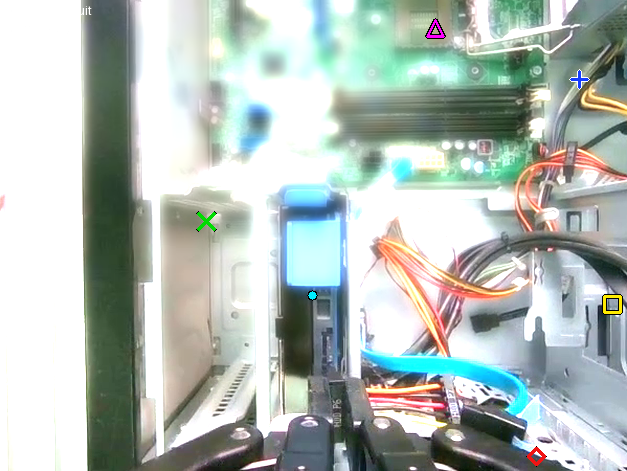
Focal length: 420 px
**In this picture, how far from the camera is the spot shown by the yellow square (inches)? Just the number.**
12

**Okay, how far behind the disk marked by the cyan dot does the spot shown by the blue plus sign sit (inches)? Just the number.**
5

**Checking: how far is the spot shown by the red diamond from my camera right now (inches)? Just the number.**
4

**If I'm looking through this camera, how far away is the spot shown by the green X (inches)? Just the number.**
12

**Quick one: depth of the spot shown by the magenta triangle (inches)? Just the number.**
12

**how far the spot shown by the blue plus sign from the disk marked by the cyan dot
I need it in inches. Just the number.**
10

